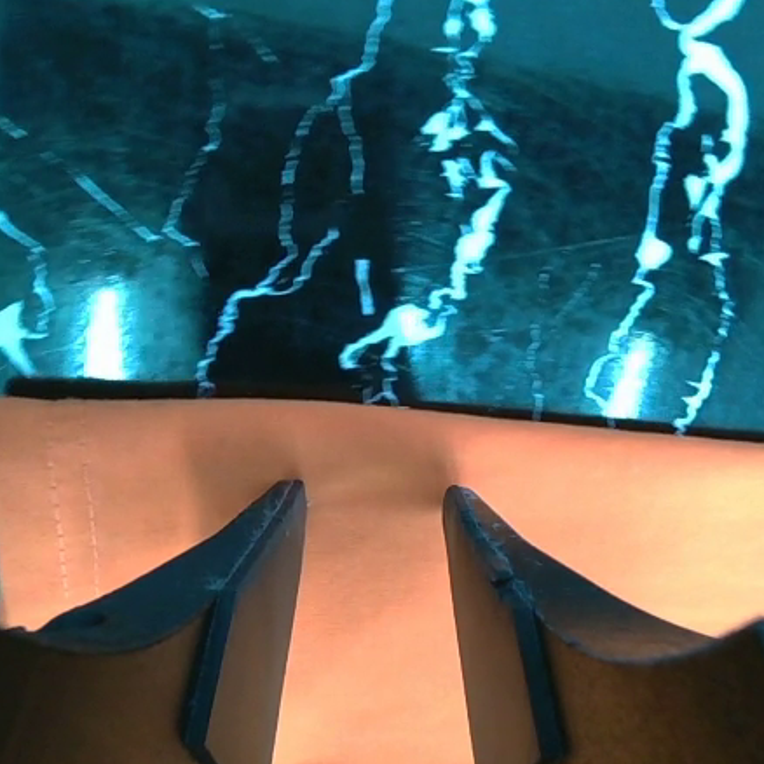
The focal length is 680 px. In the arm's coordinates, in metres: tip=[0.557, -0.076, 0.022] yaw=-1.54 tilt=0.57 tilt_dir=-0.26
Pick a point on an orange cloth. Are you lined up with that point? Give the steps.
Orange cloth: at (716, 536)
Going straight down, the gripper lands at: (365, 487)
Gap right in the image: about 0.092 m
Gap up in the image: about -0.021 m
Image right, in the arm's axes = (cos(yaw), sin(yaw)) = (cos(-1.54), sin(-1.54)) = (0.031, -1.000)
Image up, in the arm's axes = (-sin(yaw), cos(yaw)) = (1.000, 0.031)
Move = gap right * image right + gap up * image up = 0.092 * (0.031, -1.000) + (-0.021) * (1.000, 0.031) = (-0.018, -0.093) m
Target = tip + move = (0.557, -0.076) + (-0.018, -0.093) = (0.539, -0.169) m
Length of the move = sqrt((-0.018)^2 + (-0.093)^2) = 0.095 m
Lined up (within 0.02 m)? 0.095 >= 0.02, so no
